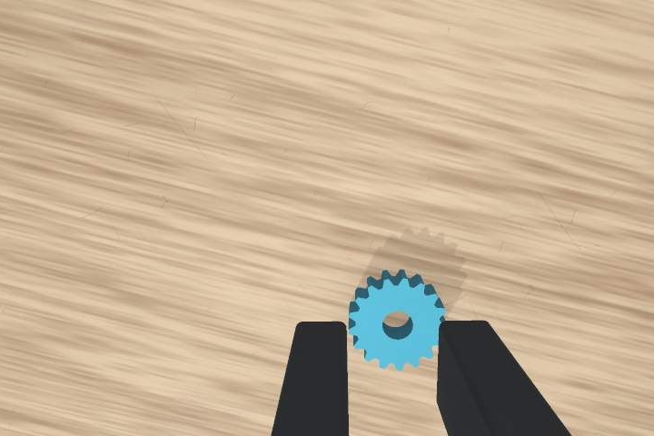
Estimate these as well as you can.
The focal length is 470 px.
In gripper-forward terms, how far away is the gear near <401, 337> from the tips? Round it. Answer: Approximately 10cm.
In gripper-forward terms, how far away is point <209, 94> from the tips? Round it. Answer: Approximately 11cm.
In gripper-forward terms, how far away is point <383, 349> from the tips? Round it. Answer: Approximately 10cm.
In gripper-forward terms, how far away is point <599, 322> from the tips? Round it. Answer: Approximately 11cm.
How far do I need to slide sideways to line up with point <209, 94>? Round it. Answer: Estimate: 7cm left.
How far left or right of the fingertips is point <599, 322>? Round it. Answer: It's 10cm right.
